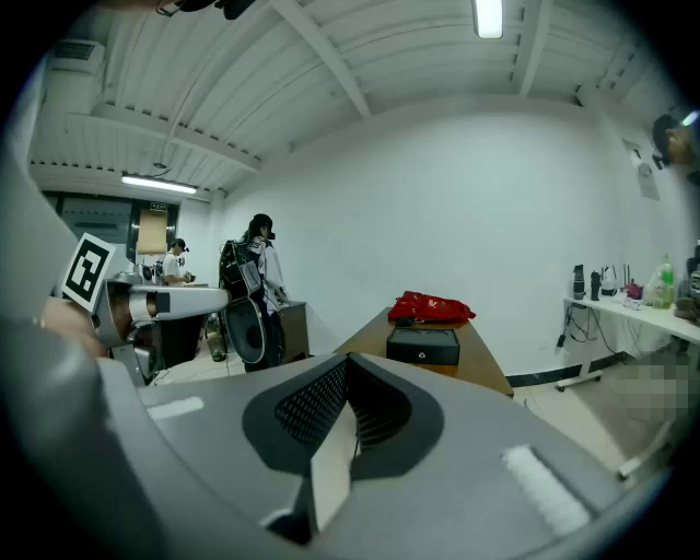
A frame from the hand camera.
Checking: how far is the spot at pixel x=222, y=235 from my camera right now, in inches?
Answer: 107.7
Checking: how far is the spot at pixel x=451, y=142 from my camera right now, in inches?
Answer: 42.4
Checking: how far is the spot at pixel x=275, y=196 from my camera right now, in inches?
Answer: 79.0
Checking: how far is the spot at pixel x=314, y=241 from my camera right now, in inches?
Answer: 67.9
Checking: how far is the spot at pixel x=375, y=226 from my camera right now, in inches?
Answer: 56.0
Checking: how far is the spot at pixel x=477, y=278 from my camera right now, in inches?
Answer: 42.8
